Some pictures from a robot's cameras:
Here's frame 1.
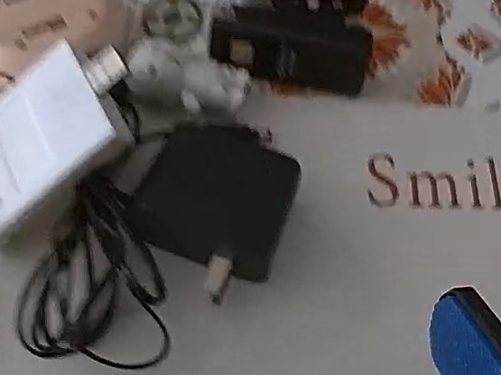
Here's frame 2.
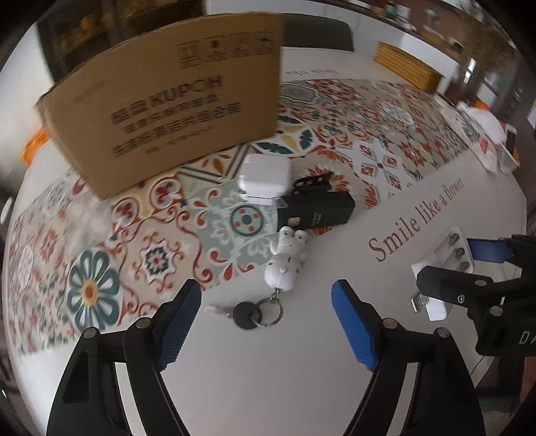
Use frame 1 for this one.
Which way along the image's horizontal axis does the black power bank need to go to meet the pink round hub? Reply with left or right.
left
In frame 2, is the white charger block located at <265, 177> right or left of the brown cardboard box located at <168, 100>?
right
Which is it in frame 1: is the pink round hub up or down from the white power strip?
up
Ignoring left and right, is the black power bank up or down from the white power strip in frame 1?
up
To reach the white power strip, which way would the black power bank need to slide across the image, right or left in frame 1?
left
